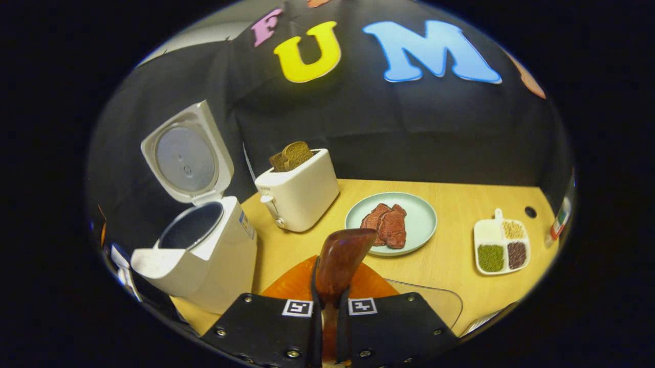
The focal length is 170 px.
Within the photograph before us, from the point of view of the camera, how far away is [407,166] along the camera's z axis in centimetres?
47.4

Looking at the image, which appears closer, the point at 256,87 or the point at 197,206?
the point at 197,206

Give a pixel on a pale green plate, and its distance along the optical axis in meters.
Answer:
[420,224], 0.319 meters

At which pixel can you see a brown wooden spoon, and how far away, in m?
[341,255], 0.081 m

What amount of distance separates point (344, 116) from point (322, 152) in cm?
17.3

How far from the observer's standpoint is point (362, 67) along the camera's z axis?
0.359m

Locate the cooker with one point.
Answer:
[204, 255]

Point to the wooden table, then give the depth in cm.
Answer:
(460, 204), 33.7 cm

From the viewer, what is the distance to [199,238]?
0.594 ft

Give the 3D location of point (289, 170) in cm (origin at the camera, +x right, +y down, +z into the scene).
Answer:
(-9.0, -4.5, 38.0)

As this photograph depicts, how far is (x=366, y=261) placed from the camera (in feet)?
0.947

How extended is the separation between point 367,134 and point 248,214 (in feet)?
1.735

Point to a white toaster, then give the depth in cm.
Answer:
(299, 191), 36.3 cm

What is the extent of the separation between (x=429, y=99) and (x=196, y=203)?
0.670 meters

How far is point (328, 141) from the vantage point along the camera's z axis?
1.901 ft

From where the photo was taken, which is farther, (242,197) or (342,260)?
(242,197)

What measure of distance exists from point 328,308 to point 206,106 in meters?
0.362

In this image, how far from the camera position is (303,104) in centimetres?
53.7

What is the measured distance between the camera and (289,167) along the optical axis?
380mm

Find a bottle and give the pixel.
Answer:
[560, 223]

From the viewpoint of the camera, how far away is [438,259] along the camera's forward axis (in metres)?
0.232

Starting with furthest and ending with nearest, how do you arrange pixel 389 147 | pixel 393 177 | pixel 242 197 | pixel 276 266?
pixel 242 197, pixel 393 177, pixel 389 147, pixel 276 266

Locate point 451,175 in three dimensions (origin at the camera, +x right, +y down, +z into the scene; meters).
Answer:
(0.377, -0.042, 0.395)
